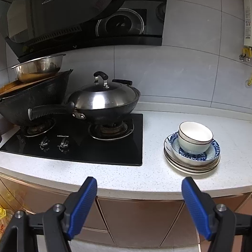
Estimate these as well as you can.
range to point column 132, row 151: 0.492 m
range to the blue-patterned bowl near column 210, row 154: 0.392 m
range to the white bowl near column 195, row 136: 0.404 m
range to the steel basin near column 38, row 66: 0.464 m
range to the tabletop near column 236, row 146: 0.499 m
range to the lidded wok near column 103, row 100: 0.472 m
